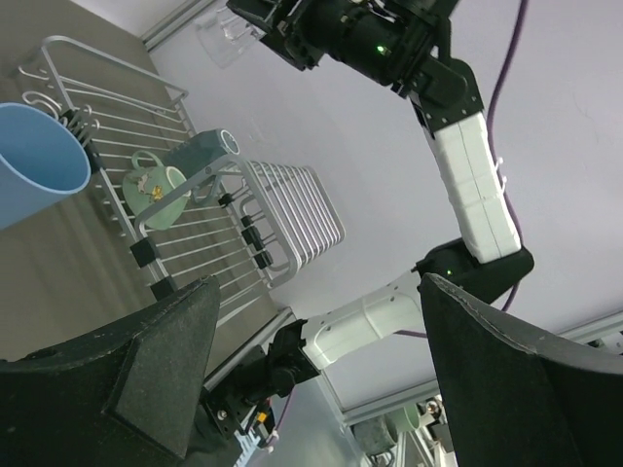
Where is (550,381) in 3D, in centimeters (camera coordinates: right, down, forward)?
(4.0, 2.5, 6.4)

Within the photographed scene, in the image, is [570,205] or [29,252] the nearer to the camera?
[29,252]

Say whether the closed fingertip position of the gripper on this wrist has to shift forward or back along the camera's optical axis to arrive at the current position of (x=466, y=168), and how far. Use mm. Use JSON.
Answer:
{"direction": "forward", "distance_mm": 263}

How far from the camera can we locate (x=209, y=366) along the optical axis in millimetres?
586

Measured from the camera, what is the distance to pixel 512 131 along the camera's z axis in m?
0.75

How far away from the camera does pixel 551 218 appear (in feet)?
2.46

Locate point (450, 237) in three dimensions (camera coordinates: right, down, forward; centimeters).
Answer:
(28.6, 0.8, 81.3)

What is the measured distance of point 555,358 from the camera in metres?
0.07

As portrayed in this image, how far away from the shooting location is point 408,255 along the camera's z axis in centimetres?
83.7

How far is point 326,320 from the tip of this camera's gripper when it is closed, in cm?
41.8

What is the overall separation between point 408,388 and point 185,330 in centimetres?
86.0

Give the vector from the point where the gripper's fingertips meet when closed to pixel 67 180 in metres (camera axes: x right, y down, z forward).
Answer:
(-0.238, -0.070, 0.210)

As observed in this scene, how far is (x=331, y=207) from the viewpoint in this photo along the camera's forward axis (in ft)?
2.26

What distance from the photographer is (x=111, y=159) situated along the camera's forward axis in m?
0.59

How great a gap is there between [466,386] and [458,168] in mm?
350

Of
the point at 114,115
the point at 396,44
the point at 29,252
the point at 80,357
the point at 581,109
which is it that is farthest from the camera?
the point at 581,109

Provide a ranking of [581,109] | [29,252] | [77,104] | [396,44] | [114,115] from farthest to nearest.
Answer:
[581,109] > [114,115] > [77,104] > [29,252] > [396,44]

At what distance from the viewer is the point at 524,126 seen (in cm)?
74.6

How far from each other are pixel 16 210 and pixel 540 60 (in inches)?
33.87

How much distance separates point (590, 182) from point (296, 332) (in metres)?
0.63

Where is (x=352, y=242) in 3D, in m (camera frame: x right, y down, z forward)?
(0.082, 0.019, 0.863)

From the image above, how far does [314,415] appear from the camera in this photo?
0.79 m

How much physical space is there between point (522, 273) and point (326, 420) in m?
0.56

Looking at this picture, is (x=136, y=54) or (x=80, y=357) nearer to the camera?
(x=80, y=357)

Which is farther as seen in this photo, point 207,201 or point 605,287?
point 605,287

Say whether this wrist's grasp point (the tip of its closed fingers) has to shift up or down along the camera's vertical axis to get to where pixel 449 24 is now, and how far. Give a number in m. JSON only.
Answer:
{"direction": "up", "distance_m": 0.218}

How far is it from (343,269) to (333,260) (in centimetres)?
3.2
